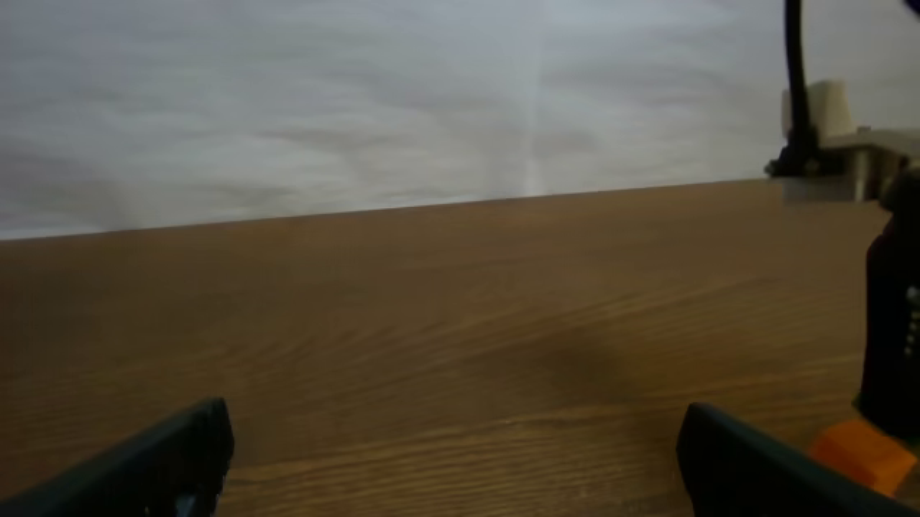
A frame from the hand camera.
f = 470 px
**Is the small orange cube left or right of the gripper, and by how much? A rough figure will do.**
Right by 0.19 m.

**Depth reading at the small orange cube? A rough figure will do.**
Approx. 0.22 m.

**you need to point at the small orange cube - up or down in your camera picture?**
Down.

